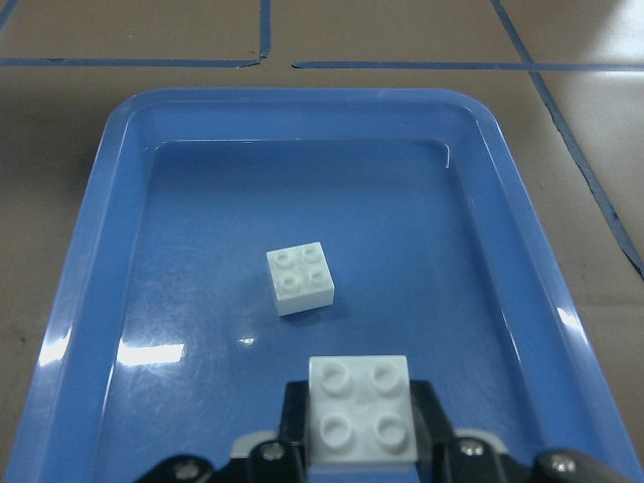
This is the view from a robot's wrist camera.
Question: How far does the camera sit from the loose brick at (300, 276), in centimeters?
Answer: Close to 25.7 cm.

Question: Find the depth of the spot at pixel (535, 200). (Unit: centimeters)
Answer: The depth is 32.9 cm.

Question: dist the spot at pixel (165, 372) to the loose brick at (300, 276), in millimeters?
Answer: Roughly 86 mm.

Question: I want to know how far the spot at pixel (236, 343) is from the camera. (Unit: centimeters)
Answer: Maybe 25.5 cm.

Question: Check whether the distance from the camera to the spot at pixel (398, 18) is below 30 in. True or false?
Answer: True

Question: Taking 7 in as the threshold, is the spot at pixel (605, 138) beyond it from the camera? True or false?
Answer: True

